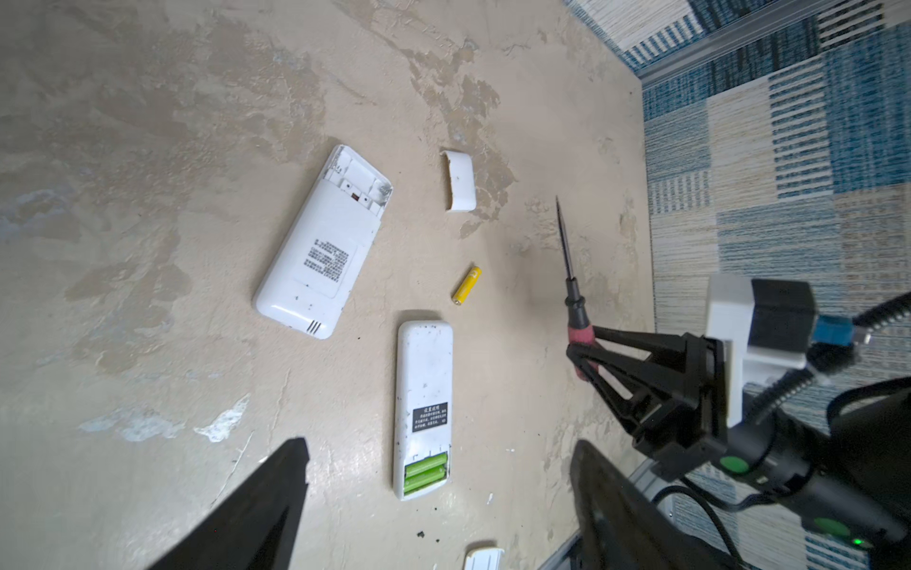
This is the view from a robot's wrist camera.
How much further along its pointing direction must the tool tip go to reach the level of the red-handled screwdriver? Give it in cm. 16.6 centimeters
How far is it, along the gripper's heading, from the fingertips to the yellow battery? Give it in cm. 22.3 centimeters
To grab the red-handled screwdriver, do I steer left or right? right
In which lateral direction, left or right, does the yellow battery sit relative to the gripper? right
